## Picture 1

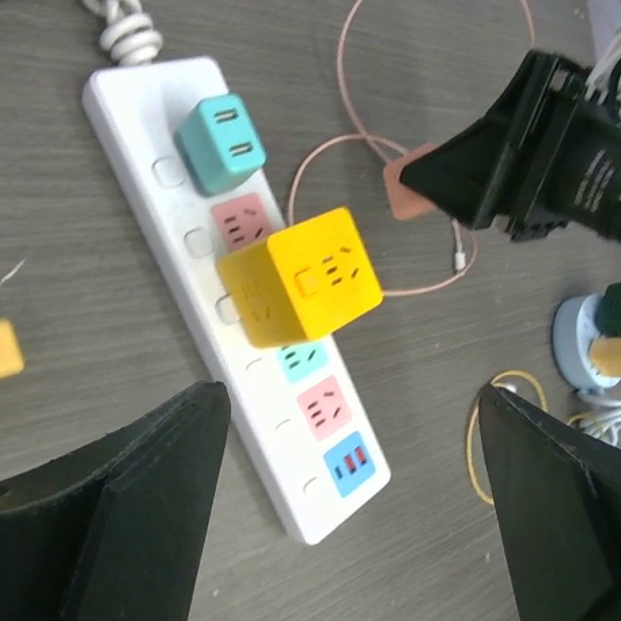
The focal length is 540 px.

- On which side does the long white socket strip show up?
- left
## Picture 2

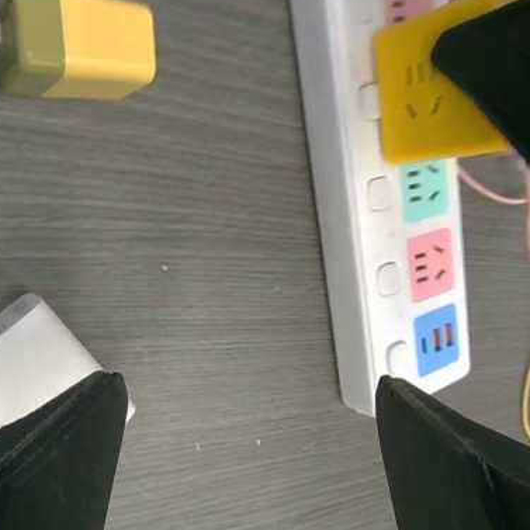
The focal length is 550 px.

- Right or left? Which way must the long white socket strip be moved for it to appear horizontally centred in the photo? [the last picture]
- left
